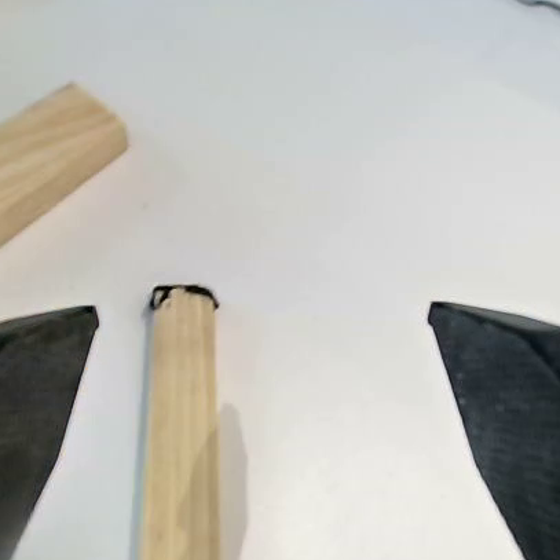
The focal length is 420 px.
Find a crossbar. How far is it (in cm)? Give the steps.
Position in the image: (179, 461)
Opposite edges: (143, 448), (219, 448)
Size in pixels = 219 − 143 = 76 px
Actual size ≈ 2.5 cm
Depth = focal length × actual size / size in pixels = 420 × 2.5 / 76 = 13.8 cm
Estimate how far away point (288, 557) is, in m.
0.138
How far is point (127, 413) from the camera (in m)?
0.149
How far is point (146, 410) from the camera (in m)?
0.152
